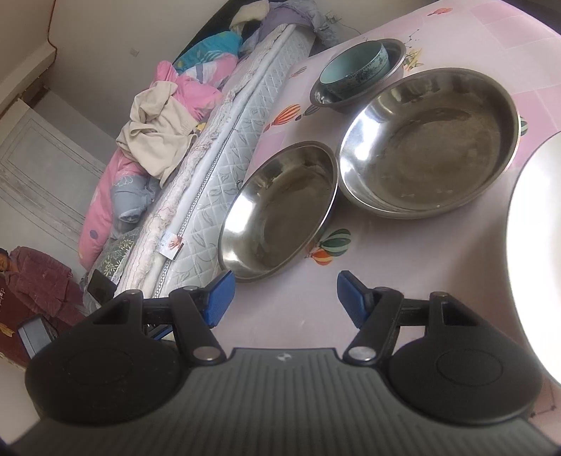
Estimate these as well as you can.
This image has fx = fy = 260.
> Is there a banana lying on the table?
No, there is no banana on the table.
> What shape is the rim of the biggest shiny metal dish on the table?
Round
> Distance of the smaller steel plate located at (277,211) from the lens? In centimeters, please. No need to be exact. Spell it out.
thirty-five centimetres
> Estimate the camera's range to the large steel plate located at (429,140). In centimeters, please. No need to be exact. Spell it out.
twenty-three centimetres
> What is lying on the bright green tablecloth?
The tablecloth is actually pale pink, and it has metal dishes and a white dish on it.
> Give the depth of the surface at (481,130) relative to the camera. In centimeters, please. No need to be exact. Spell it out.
eighteen centimetres
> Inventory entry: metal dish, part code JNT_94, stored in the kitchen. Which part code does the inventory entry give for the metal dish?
The part code given for the metal dish is JNT_94.
